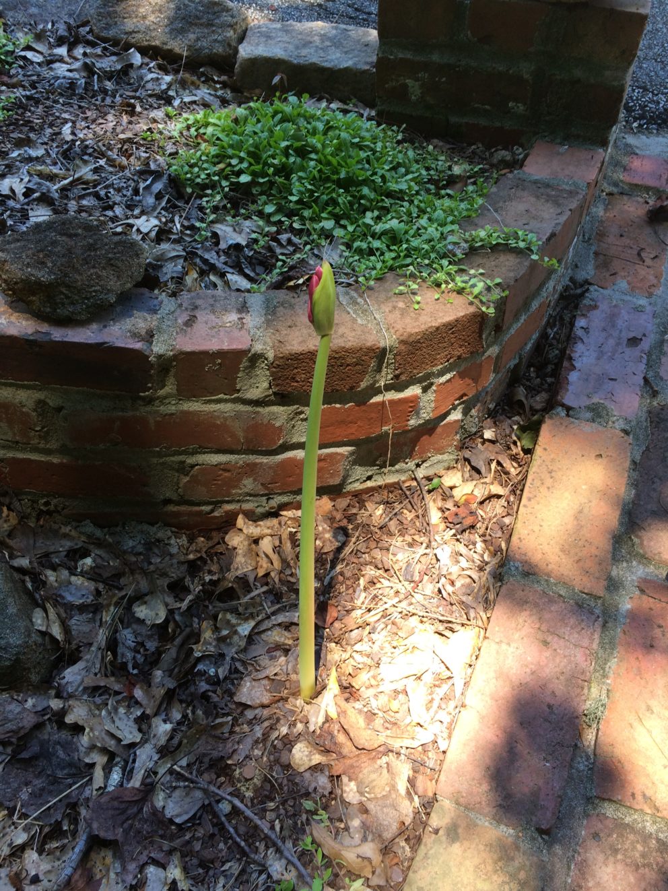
| required jaw opening for the red brick near [522, 708] | 8.9cm |
| the green flower stem end-to-end length | 26.2cm |
| camera depth of the dry fallen leaf near [348, 854] | 79.3cm |
